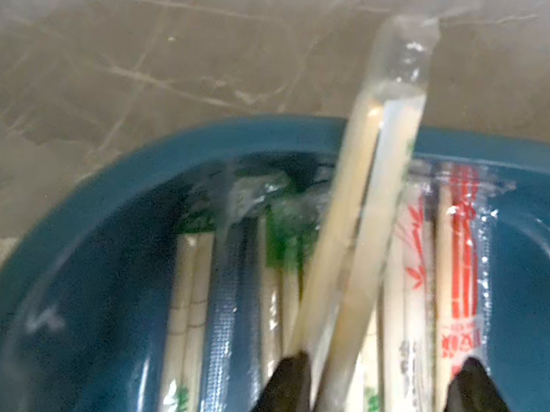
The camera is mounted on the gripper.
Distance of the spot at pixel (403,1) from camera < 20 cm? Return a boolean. true
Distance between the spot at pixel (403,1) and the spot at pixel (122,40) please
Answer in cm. 8 cm or so.
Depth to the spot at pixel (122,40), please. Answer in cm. Around 14 cm.
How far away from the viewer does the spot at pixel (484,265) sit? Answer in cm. Maybe 14 cm.
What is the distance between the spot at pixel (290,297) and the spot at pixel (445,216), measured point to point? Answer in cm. The distance is about 5 cm.
